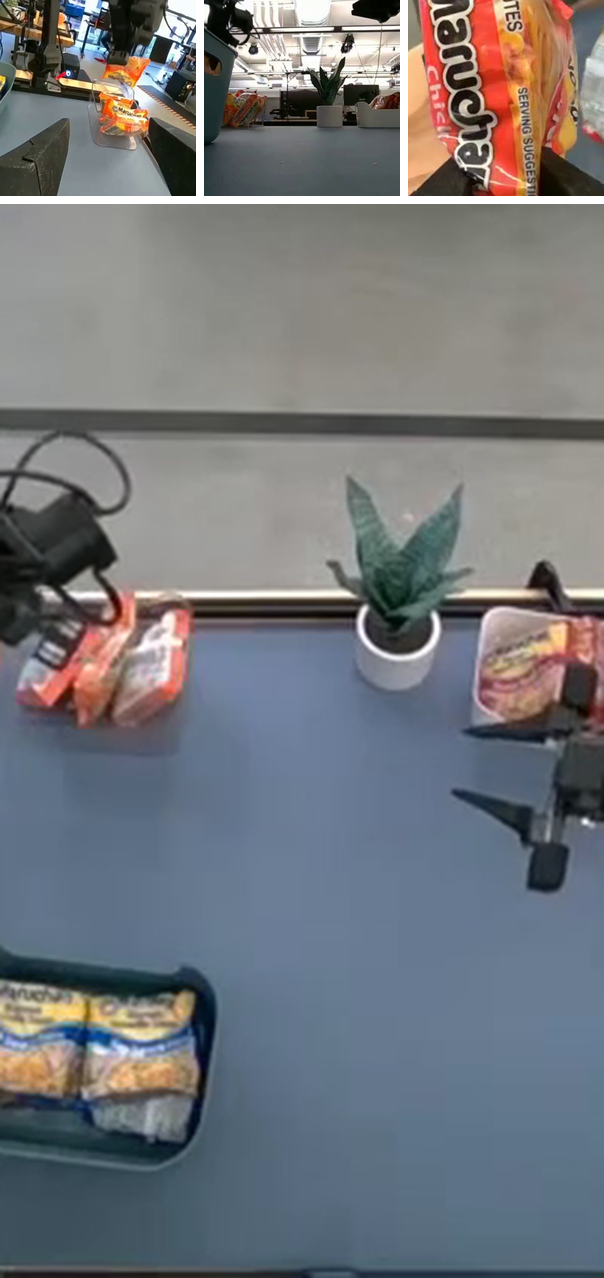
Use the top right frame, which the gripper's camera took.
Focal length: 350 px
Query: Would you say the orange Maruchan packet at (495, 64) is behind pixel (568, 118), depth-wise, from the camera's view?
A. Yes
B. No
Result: B
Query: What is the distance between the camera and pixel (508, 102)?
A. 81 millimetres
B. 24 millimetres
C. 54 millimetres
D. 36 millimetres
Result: A
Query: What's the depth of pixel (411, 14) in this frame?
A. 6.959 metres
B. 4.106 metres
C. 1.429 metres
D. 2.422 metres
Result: C
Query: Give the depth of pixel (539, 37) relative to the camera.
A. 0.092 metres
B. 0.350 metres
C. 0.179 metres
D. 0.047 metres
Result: A
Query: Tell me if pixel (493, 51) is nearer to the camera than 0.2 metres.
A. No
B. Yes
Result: B
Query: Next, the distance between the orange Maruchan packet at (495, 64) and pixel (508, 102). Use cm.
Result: 0.9 centimetres
